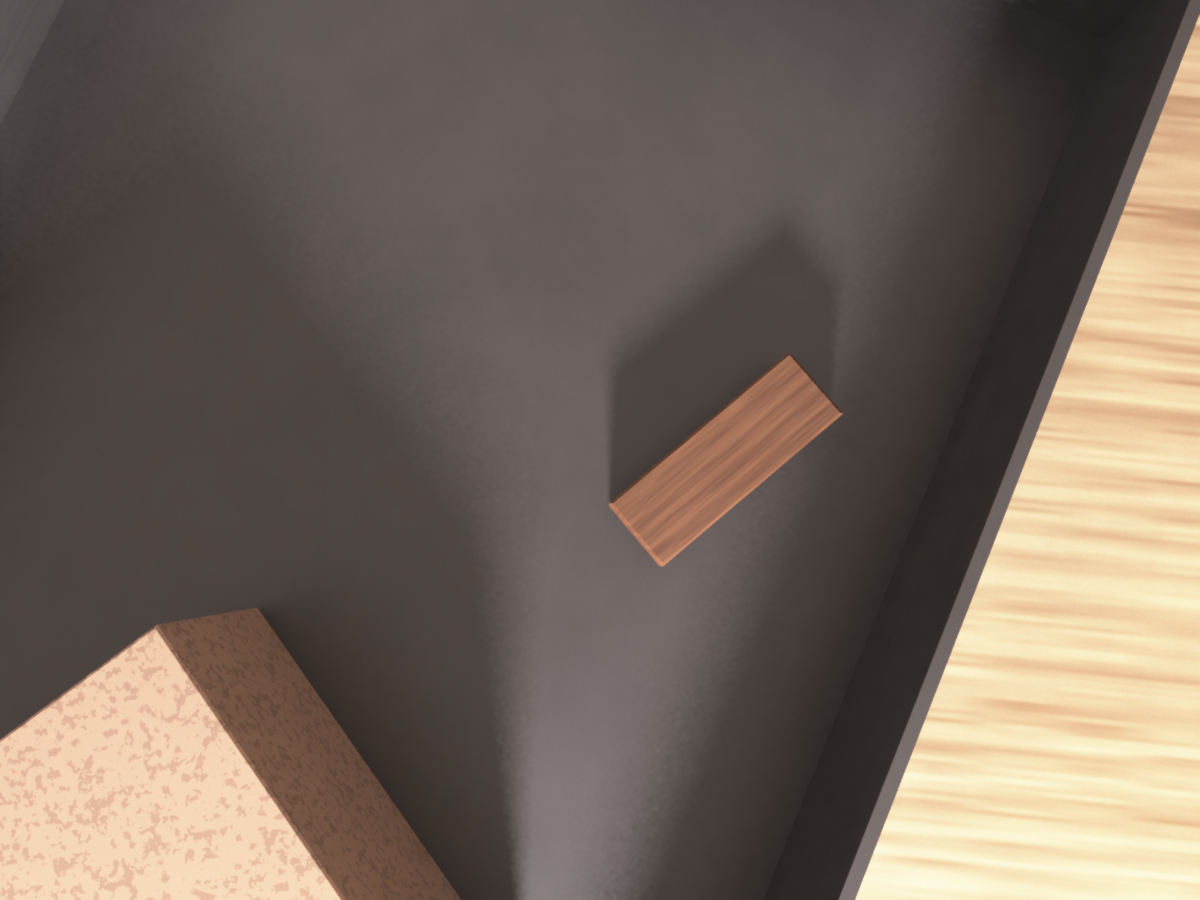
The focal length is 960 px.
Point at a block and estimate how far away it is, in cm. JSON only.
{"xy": [725, 459], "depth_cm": 34.0}
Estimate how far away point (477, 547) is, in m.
0.36
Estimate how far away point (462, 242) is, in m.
0.37
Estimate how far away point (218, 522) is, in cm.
36.4
